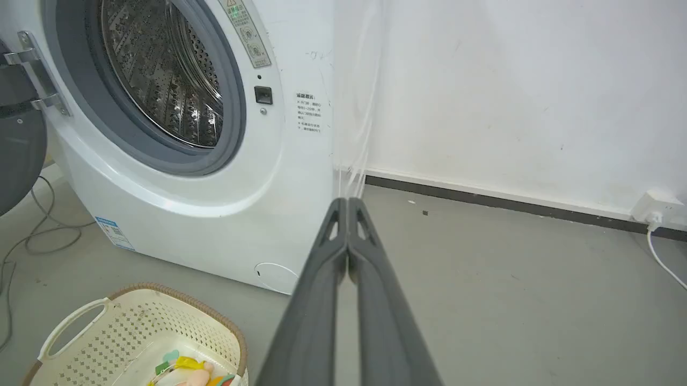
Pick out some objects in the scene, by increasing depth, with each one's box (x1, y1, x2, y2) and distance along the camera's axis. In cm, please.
- white washing machine: [0, 0, 384, 293]; 34.4 cm
- white laundry basket: [23, 283, 249, 386]; 50.4 cm

